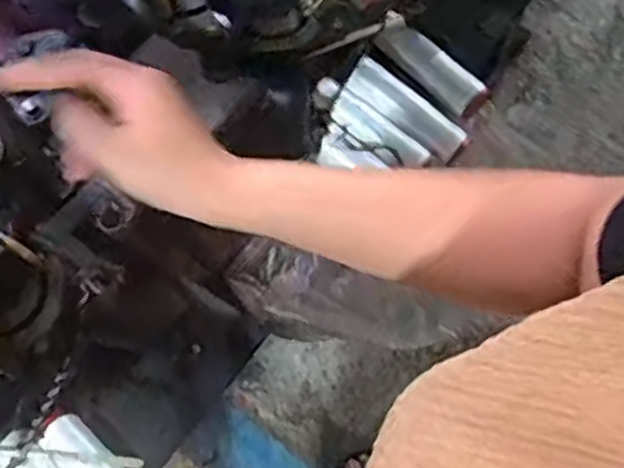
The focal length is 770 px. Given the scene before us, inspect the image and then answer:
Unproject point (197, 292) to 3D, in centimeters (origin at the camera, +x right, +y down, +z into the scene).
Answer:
(-10.7, 5.4, 72.0)

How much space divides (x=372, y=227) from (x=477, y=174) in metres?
0.07

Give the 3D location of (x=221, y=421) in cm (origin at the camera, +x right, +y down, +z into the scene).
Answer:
(-15.7, 32.3, 134.5)

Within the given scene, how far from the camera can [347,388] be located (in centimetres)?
138.1

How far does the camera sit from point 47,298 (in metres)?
0.59

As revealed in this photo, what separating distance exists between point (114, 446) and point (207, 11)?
0.41 m

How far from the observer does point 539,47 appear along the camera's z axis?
4.975 feet

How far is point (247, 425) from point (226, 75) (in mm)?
810

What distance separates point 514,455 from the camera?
11.05 inches

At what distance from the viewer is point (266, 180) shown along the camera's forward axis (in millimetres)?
441

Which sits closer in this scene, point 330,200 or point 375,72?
point 330,200

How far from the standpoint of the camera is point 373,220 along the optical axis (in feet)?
1.45

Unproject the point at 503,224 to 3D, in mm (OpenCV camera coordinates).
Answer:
(106, -6, 430)

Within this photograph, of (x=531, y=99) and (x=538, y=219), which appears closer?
(x=538, y=219)

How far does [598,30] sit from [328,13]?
103.2cm

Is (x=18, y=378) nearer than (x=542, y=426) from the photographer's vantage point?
No

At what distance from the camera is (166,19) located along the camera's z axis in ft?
2.14

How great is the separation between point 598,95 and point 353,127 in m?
0.88

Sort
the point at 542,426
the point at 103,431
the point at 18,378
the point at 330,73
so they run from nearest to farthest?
the point at 542,426
the point at 18,378
the point at 103,431
the point at 330,73

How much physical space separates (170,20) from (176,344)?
0.31 metres

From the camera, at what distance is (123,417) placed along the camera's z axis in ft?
2.42

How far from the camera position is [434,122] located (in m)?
0.81

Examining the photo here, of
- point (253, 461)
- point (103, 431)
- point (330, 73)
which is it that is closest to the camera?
point (103, 431)
